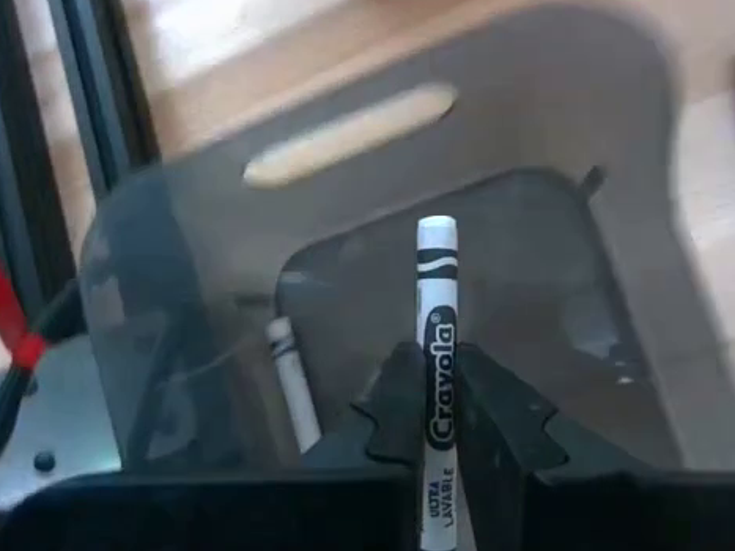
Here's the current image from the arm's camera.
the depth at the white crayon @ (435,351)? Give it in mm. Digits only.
97

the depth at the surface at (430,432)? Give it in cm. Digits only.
9

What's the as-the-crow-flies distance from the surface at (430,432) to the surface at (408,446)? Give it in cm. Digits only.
3

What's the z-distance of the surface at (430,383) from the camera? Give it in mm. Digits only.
91

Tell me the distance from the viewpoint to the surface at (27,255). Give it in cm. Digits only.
21

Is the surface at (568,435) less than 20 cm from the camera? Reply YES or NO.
YES

